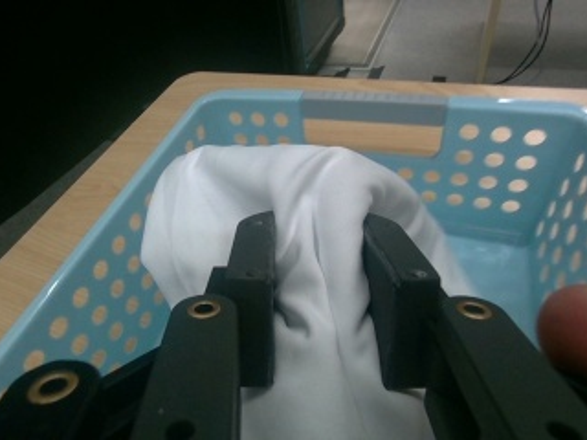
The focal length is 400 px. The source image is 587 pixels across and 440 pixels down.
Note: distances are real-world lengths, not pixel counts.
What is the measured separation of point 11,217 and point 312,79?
49.19 inches

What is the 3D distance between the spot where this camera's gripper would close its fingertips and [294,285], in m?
0.025

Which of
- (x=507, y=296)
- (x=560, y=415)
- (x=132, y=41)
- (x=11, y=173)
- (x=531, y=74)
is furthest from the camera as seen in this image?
(x=531, y=74)

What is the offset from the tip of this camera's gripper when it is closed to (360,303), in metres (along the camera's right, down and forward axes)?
(0.009, 0.012, -0.025)

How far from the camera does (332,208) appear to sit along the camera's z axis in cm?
9.9

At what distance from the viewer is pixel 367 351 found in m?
0.083

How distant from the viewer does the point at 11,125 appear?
1.109 metres

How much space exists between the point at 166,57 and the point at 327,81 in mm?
1200

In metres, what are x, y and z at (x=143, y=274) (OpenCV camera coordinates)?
(-0.079, 0.029, 0.208)

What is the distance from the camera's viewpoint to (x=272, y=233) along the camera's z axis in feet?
0.307

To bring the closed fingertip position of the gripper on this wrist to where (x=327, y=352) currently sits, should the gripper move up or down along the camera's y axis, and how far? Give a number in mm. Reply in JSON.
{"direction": "down", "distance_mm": 21}

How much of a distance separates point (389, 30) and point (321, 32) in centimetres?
45.1

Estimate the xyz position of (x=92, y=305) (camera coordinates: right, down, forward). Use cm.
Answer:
(-9.1, 3.9, 17.7)

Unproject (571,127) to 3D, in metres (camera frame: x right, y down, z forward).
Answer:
(0.128, -0.043, 0.186)

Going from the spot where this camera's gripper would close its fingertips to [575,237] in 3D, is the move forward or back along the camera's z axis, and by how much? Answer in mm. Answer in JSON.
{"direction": "forward", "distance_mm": 60}

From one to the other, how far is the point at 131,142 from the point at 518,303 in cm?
34.0

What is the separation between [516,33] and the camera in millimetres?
1701

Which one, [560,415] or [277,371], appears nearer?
[560,415]

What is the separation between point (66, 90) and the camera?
121.8 centimetres

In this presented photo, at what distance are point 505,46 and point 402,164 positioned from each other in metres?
1.755

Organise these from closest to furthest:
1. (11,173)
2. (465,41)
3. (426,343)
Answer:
1. (426,343)
2. (11,173)
3. (465,41)

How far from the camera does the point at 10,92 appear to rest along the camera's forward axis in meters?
1.075

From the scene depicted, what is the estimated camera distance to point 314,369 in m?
0.081

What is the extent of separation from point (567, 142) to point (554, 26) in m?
1.960

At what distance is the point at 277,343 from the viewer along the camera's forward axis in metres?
0.084

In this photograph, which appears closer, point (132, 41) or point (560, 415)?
point (560, 415)
